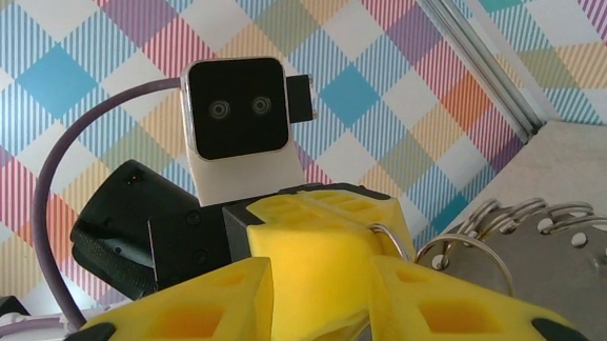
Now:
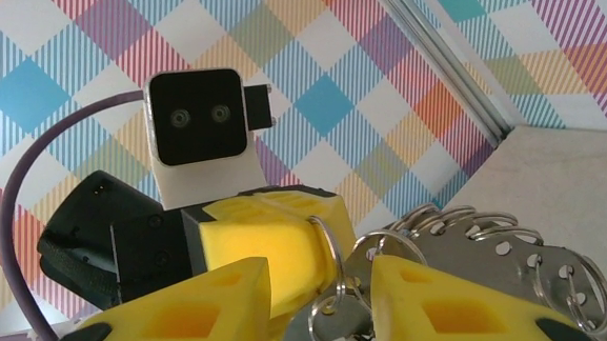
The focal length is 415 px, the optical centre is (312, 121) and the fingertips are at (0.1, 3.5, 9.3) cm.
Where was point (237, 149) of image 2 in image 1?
[277, 144]
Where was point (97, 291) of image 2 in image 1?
[130, 284]
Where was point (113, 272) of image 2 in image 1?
[147, 266]
